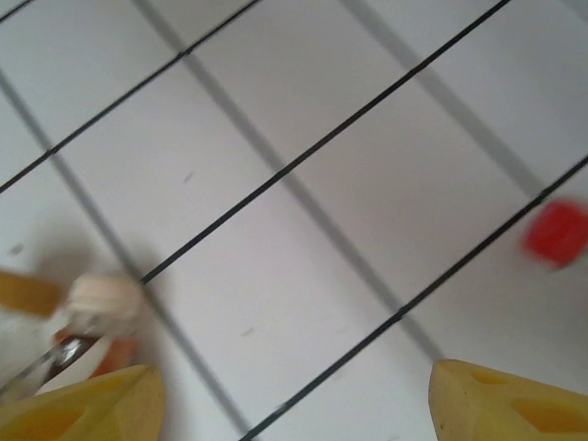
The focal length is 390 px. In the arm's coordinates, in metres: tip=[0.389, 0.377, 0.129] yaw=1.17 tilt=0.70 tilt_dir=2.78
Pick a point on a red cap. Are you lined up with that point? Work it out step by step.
Red cap: at (560, 232)
Spot straight below the gripper: (300, 355)
Offset right in the picture ≈ 0.119 m
Offset up in the picture ≈ 0.054 m
Picture right, in the arm's axes = (cos(yaw), sin(yaw)) = (cos(1.17), sin(1.17)) = (0.390, 0.921)
Picture up, in the arm's axes = (-sin(yaw), cos(yaw)) = (-0.921, 0.390)
Move = offset right × picture right + offset up × picture up = 0.119 × (0.390, 0.921) + 0.054 × (-0.921, 0.390) = (-0.003, 0.131) m
Goal = tip + move = (0.389, 0.377) + (-0.003, 0.131) = (0.386, 0.508) m
Length of the move = √((-0.003)² + 0.131²) = 0.131 m
Lined up (within 0.02 m)? 0.131 ≥ 0.02, so no
